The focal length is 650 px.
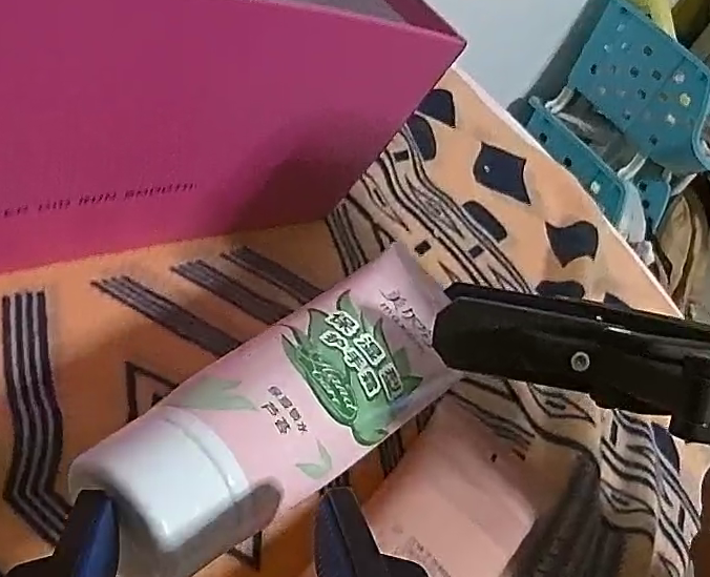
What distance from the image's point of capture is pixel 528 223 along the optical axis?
42.2 centimetres

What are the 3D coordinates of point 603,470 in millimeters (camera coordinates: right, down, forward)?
(124, 84, 291)

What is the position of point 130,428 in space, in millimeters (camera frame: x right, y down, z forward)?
(-43, 27, 117)

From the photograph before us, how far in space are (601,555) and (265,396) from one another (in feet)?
0.623

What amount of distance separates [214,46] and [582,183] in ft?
2.830

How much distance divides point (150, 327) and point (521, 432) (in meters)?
0.163

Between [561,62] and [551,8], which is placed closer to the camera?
[551,8]

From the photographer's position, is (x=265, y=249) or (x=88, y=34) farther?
(x=265, y=249)

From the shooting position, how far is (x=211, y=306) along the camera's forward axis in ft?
0.735

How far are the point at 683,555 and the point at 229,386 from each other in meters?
0.278

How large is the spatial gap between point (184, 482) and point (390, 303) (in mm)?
86

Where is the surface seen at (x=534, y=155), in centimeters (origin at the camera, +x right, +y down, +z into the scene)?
(14.7, -10.7, 50.2)

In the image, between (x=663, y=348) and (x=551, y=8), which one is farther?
(x=551, y=8)

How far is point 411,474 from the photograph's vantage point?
0.201 meters

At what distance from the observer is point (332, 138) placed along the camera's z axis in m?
0.241

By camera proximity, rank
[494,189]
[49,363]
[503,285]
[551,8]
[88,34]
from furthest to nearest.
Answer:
[551,8]
[494,189]
[503,285]
[49,363]
[88,34]

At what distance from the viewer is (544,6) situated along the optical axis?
2.593ft

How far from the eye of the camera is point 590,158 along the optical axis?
90.4 cm

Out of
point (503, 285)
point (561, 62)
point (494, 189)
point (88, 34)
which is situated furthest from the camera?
point (561, 62)

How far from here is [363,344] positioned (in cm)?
16.4

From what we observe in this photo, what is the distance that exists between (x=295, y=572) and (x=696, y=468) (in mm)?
291

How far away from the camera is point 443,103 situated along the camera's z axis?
18.34 inches

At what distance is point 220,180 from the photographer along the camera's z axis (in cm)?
21.9
